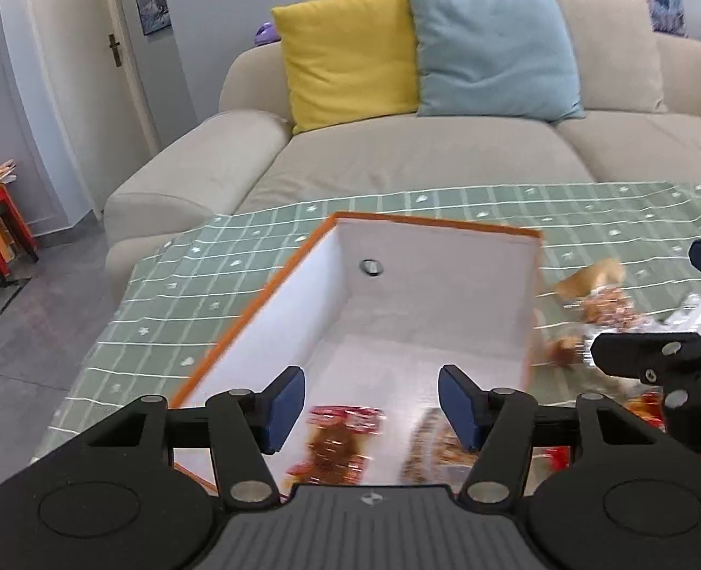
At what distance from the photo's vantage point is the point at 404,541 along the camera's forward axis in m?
0.049

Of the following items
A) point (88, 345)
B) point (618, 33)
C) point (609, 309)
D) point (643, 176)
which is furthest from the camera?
point (88, 345)

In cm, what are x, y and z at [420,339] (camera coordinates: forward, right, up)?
(41.2, 7.2, -5.6)

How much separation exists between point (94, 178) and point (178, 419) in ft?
8.395

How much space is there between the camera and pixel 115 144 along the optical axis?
7.317 feet

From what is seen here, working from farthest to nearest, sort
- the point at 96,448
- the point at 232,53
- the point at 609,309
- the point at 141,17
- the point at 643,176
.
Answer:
1. the point at 141,17
2. the point at 232,53
3. the point at 643,176
4. the point at 609,309
5. the point at 96,448

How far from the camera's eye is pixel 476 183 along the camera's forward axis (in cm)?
67.8

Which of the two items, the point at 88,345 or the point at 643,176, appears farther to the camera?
the point at 88,345

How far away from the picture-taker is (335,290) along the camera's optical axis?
0.446 meters

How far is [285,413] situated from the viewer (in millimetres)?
114

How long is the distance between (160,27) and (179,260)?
2.371 metres

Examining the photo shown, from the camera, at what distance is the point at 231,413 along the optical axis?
9.0 cm

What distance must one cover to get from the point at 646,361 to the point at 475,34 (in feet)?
3.396

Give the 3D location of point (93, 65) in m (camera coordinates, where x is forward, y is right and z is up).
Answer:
(1.907, -1.660, 1.378)

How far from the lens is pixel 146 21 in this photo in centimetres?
201.9

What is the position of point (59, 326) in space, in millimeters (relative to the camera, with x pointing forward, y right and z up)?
(1309, -1173, -169)

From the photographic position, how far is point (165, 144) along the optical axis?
2593 mm

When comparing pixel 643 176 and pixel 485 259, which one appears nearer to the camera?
pixel 485 259

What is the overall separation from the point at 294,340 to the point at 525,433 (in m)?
0.319

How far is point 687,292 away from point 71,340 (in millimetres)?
1705

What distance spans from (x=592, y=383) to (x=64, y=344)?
1.578 m

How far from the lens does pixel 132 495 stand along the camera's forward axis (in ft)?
0.180

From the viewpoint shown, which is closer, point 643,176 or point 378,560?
point 378,560
